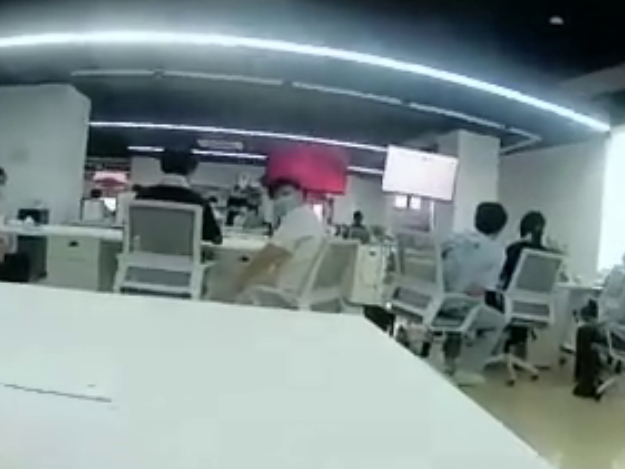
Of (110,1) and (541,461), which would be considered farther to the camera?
(110,1)

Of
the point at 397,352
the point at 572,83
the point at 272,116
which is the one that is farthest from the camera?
the point at 272,116

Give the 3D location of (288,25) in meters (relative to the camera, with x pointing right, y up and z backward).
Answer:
(-0.127, 1.606, -3.356)

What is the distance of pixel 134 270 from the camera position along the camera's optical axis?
8.244ft

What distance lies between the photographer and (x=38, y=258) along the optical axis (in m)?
3.13

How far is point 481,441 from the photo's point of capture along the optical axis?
459mm

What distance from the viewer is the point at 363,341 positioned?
0.87 m

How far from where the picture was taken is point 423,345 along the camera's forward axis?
10.228 ft

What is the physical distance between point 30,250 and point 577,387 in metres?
4.46

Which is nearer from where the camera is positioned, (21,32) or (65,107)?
(21,32)

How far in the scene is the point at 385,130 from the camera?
4.83 m

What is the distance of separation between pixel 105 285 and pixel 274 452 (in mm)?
3012

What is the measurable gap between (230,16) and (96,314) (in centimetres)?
300.6

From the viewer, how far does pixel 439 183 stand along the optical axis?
140.97 inches

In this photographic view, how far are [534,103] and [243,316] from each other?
431.9 cm

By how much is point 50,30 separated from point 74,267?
2012 mm

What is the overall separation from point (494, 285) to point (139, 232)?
226.3 cm

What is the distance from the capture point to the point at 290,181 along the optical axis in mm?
2957

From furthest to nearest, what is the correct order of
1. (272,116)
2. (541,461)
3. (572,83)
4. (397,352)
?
1. (272,116)
2. (572,83)
3. (397,352)
4. (541,461)

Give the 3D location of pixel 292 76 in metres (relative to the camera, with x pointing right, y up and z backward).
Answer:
(-0.148, 1.539, -4.404)

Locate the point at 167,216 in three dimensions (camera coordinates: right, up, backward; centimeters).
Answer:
(-79.1, 10.6, -250.5)

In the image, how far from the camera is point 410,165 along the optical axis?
3.55 m

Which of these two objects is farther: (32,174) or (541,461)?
(32,174)
